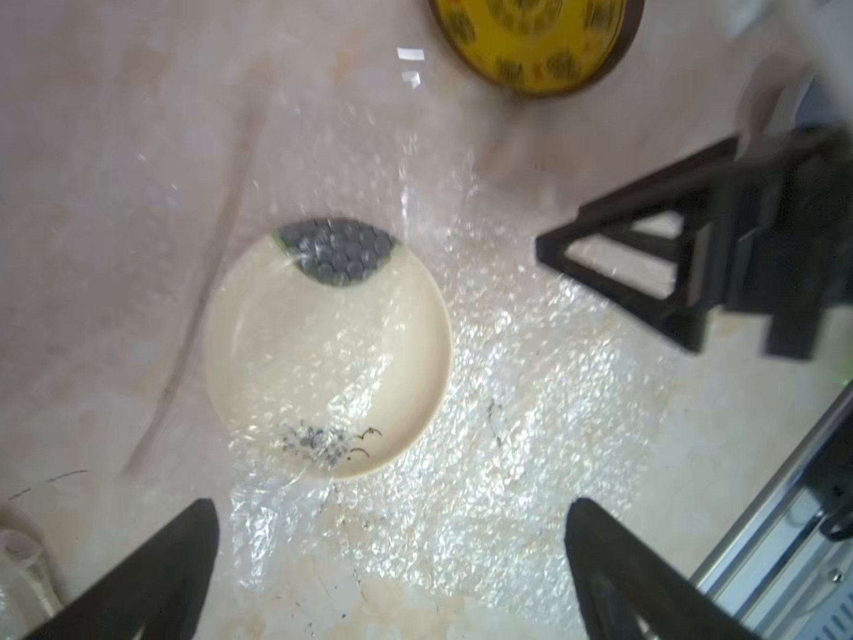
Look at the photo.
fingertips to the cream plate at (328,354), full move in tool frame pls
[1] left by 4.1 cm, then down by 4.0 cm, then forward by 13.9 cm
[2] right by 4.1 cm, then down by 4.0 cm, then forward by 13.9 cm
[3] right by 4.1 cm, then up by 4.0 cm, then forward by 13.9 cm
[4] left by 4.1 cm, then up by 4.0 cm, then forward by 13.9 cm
[1] left by 4.1 cm, then down by 4.0 cm, then forward by 13.9 cm
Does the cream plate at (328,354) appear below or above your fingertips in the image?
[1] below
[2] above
[2] above
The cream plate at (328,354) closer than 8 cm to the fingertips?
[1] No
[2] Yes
[1] No
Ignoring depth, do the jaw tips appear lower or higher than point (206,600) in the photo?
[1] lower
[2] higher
[2] higher
